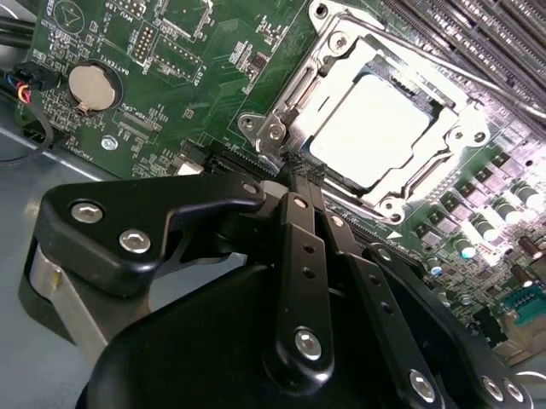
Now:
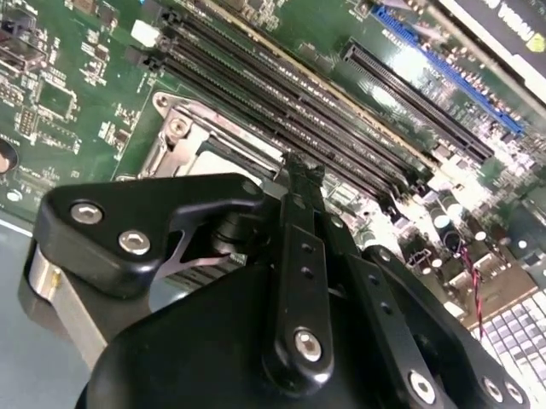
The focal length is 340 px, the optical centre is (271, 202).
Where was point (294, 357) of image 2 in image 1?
on the gripper
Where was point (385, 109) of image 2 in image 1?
out of view
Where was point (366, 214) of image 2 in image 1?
[528, 164]
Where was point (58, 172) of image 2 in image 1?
[168, 111]
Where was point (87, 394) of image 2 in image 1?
on the gripper
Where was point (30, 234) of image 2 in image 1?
hidden
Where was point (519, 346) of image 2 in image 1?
out of view
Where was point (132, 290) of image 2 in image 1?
on the gripper
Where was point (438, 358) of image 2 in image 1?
on the gripper
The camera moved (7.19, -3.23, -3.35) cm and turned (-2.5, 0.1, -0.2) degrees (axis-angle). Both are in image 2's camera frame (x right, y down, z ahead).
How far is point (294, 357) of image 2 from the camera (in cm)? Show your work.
Same point in image 1: it moves with the camera, so can't triangulate
Depth ≈ 5.9 cm
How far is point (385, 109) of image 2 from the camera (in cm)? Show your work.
Same point in image 1: out of view, so can't triangulate
Depth ≈ 16.1 cm
